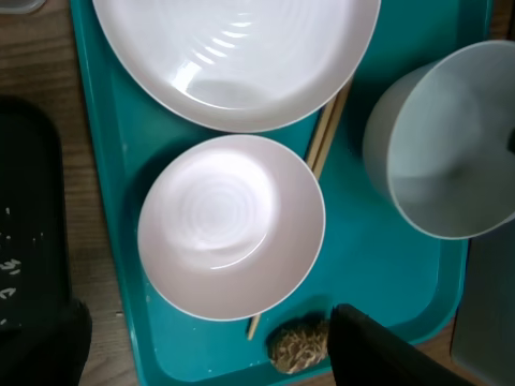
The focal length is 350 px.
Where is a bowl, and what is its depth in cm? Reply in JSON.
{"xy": [233, 218], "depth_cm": 25.3}
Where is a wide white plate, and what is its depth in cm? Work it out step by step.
Position in the image: (243, 62)
Endpoints: (124, 66), (355, 66)
Size in pixels = 355 - 124 = 231 px
Real size ≈ 15.3 cm
Depth = focal length * real size / size in pixels = 350 * 15.3 / 231 = 23.2 cm
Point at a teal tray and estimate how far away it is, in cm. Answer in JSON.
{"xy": [387, 269], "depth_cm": 31.3}
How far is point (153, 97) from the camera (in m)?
0.207
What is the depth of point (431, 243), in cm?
31.9
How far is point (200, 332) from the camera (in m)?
0.277
